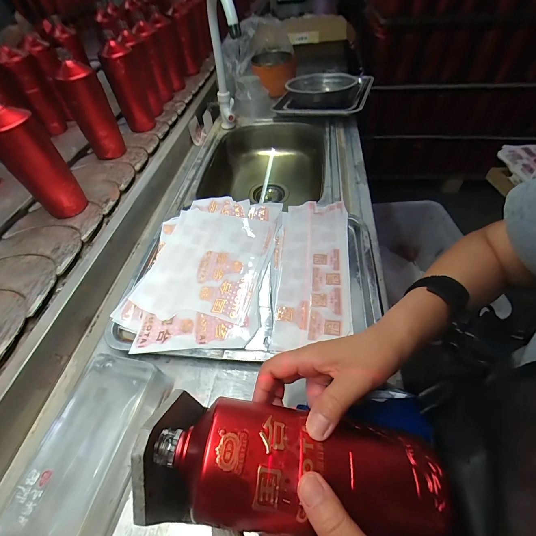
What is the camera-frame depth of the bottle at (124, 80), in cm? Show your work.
Edges: (109, 40), (148, 131)
Actual size across the line of sight ≈ 25.5 cm
Size in pixels = sqrt((148 - 109)^2 + (131 - 40)^2) = 99 px
Focal length ≈ 280 px
Distance = focal length * actual size / size in pixels = 280 * 25.5 / 99 = 72.1 cm
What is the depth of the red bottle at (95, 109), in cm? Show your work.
Edges: (66, 59), (114, 159)
Actual size across the line of sight ≈ 25.1 cm
Size in pixels = sqrt((114 - 66)^2 + (159 - 59)^2) = 111 px
Distance = focal length * actual size / size in pixels = 280 * 25.1 / 111 = 63.3 cm
